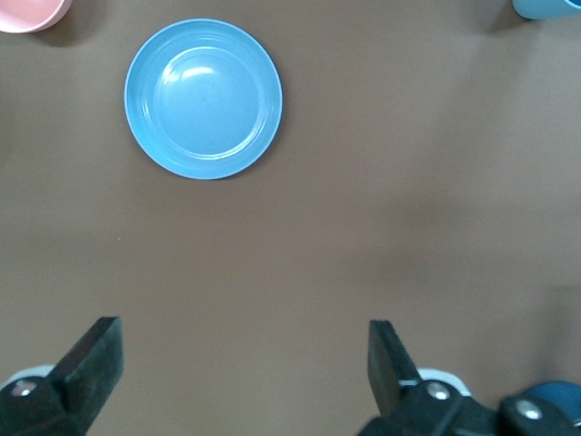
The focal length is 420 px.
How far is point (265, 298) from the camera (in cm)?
59.5
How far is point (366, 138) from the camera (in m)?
0.556
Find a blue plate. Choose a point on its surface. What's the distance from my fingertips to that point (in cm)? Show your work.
Where the fingertips would meet: pixel (249, 330), depth ≈ 16.4 cm
Blue plate: pixel (203, 86), depth ≈ 54.6 cm
Forward = object depth − fingertip depth = 54.6 − 16.4 = 38.2 cm
Right of the fingertips ≈ -8.5 cm
Down from the fingertips ≈ -17.8 cm
Total distance = √(forward² + right² + down²) = √(38.2² + (-8.5)² + (-17.8)²) = 43.0 cm
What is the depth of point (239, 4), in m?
0.531
